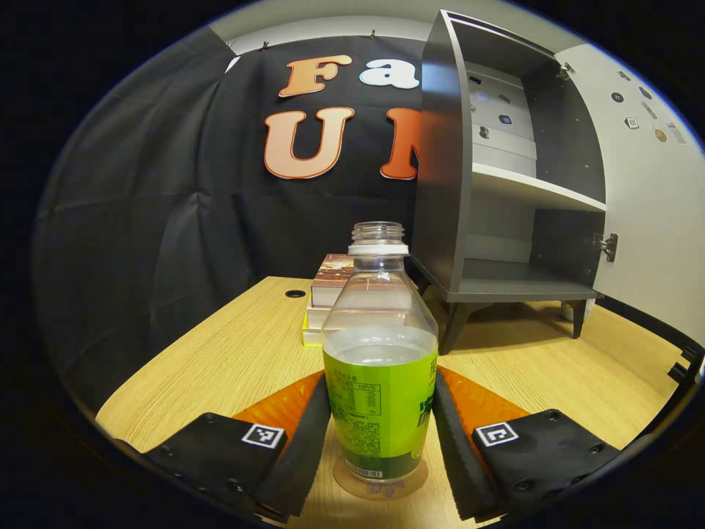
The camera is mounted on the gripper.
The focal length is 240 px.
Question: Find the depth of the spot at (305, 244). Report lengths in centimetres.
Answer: Estimated at 77.6 cm.

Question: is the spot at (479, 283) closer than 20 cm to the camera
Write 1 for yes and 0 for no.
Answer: 0

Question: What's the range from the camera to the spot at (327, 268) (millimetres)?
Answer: The spot at (327, 268) sits about 480 mm away.

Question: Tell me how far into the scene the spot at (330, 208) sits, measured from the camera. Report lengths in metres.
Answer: Estimated at 0.728 m.

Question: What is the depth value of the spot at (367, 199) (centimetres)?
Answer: 70.5 cm from the camera.

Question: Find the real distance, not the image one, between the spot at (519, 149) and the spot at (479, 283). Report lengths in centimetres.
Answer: Looks like 50.7 cm.

